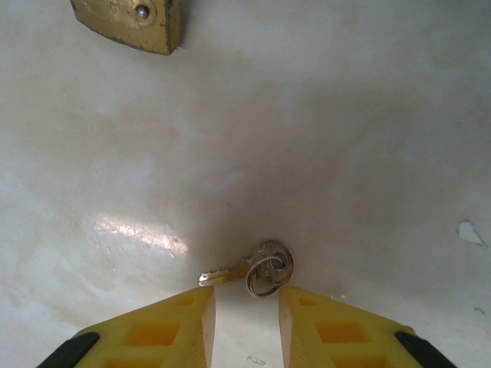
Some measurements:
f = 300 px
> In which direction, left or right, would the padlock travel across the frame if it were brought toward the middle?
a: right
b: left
a
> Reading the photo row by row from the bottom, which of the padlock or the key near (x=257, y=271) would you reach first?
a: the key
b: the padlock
a
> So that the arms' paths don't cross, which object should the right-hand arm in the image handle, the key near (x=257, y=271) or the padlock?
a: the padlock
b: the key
b
